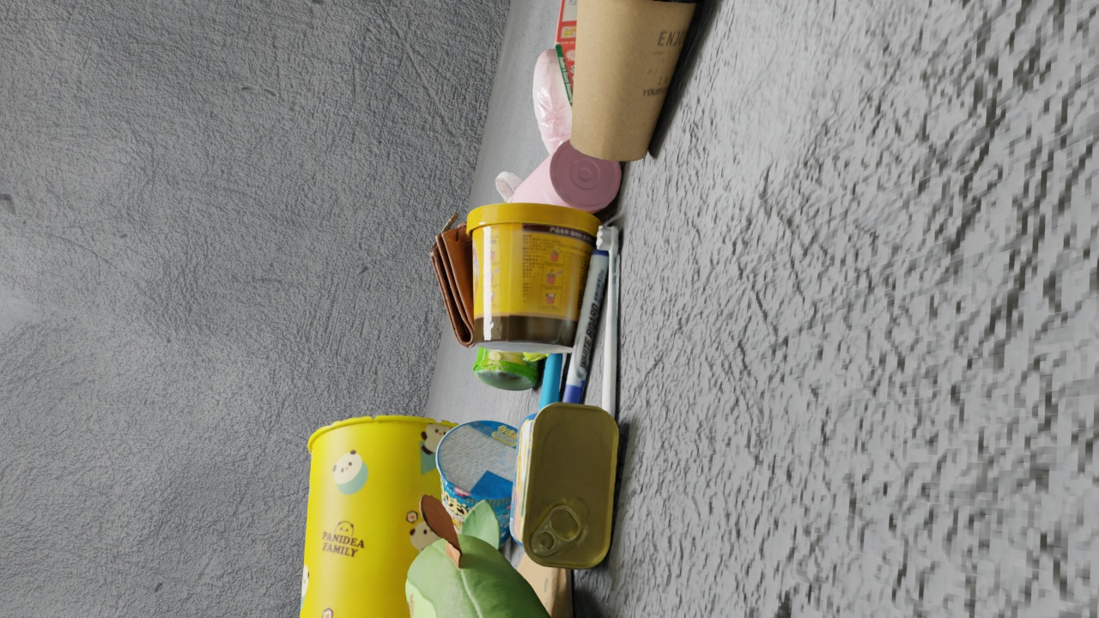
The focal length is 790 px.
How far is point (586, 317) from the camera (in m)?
0.64
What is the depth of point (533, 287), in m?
0.63
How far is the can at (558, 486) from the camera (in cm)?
53.2
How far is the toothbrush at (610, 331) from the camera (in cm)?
58.8
